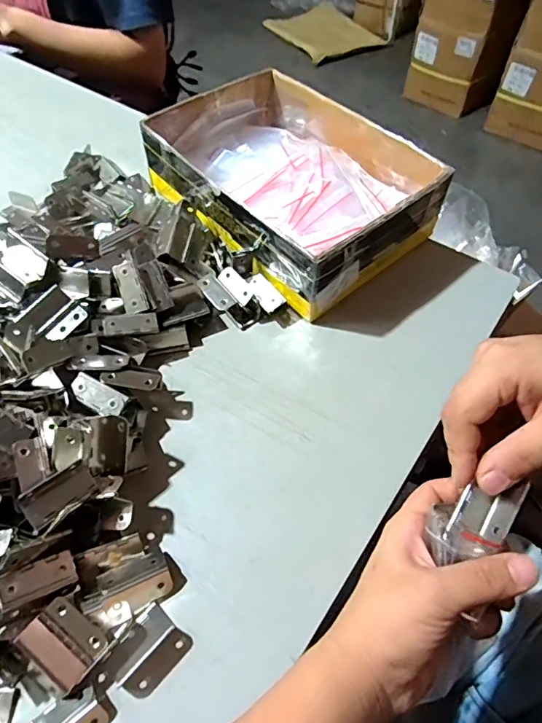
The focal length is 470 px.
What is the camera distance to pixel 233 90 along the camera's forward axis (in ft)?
1.630

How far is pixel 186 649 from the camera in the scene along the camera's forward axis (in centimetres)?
27.7

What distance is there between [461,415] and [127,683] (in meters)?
0.241

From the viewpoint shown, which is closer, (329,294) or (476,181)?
(329,294)

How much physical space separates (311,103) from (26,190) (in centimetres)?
32.6

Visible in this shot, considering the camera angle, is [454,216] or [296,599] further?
[454,216]

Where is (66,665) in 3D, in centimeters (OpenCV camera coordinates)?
(-11.4, 17.0, 26.1)

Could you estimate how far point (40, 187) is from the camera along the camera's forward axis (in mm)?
522

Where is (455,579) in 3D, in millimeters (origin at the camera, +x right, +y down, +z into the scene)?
(94, 111, 238)

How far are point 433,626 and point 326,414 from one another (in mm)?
164

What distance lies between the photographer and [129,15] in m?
0.745

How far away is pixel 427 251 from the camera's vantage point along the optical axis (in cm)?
46.4

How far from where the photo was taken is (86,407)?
0.330 metres

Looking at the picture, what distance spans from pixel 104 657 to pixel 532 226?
1.946 metres

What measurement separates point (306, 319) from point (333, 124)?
0.225m

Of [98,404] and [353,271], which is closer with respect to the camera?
[98,404]

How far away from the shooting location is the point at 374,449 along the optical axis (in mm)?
345

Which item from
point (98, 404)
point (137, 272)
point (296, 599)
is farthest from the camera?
point (137, 272)

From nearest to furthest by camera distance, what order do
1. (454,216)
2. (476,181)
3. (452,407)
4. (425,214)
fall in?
(452,407) < (425,214) < (454,216) < (476,181)

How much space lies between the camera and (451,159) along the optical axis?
6.142 feet

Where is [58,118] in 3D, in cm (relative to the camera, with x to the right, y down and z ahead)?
(-26.0, -29.7, 57.2)

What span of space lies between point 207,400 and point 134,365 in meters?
0.062

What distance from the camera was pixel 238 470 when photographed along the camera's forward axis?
13.19 inches
